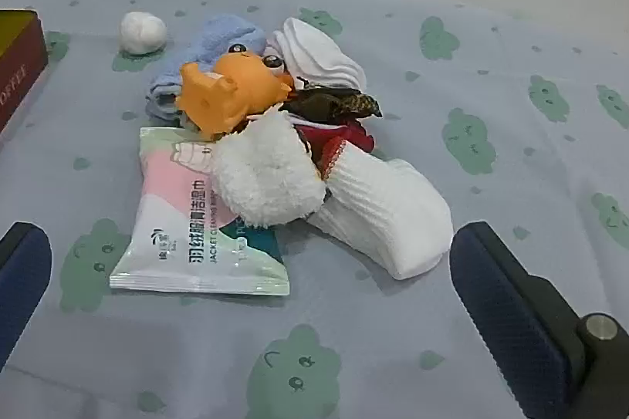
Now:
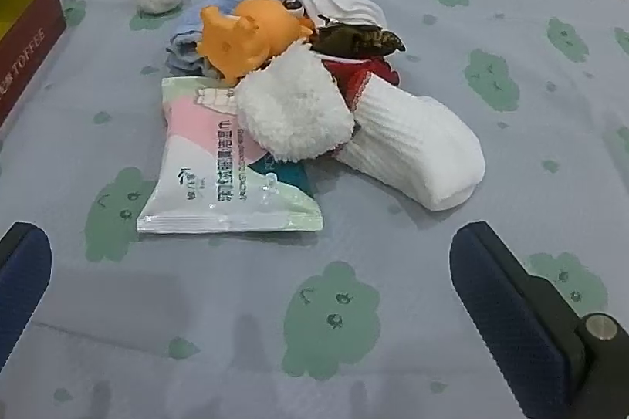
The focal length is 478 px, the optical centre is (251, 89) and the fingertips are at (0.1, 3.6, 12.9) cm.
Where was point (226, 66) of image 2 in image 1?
[204, 122]
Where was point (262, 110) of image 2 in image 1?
[236, 179]
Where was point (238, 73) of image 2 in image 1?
[215, 130]
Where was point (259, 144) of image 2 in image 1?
[231, 210]
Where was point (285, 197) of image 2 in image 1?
[254, 262]
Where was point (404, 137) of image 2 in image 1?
[374, 208]
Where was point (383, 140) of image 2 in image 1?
[354, 209]
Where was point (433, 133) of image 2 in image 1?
[404, 205]
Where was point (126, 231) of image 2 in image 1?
[100, 284]
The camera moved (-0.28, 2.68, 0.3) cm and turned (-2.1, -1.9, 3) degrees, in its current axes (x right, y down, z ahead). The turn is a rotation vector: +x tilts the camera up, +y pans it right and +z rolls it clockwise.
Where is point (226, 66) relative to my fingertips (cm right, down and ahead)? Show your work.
Match in image 1: (204, 122)
Lens distortion: small
With the camera's turn undone = (204, 122) rotated by (2.1, 1.9, -3) degrees = (221, 106)
Shift in y = 106 - 66 = 40 px
Pixels from centre = 106 - 89 = 17 px
Depth = (focal length * move down - pixels from centre * move ahead) / shift = (478 * 2.68 - 17 * 0.3) / 40 = (1281.04 - 5.1) / 40 = 1275.94 / 40 = 31.9 cm
Right of the camera = (x - centre x) * depth / focal length = (226 - 251) * 31.9 / 478 = -1.7 cm
Down from the camera = (y - centre y) * depth / focal length = (66 - 89) * 31.9 / 478 = -1.5 cm
Offset = (right, down, depth) - fingertips = (-1.7, -1.5, 31.9) - (0.1, 3.6, 12.9) = (-1.8, -5.1, 19.0) cm
Is that point where the fingertips would close? no
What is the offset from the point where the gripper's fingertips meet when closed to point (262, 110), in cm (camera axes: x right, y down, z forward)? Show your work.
Match in image 1: (236, 179)
Lens distortion: small
With the camera's turn undone = (236, 179) rotated by (2.1, 1.9, -3) degrees = (256, 161)
Shift in y = 161 - 110 = 51 px
Pixels from centre = 161 - 89 = 72 px
Depth = (focal length * move down - pixels from centre * move ahead) / shift = (478 * 2.68 - 72 * 0.3) / 51 = (1281.04 - 21.6) / 51 = 1259.44 / 51 = 24.7 cm
Right of the camera = (x - centre x) * depth / focal length = (262 - 251) * 24.7 / 478 = 0.6 cm
Down from the camera = (y - centre y) * depth / focal length = (110 - 89) * 24.7 / 478 = 1.1 cm
Offset = (right, down, depth) - fingertips = (0.6, 1.1, 24.7) - (0.1, 3.6, 12.9) = (0.5, -2.5, 11.8) cm
Is that point where the fingertips would close? no
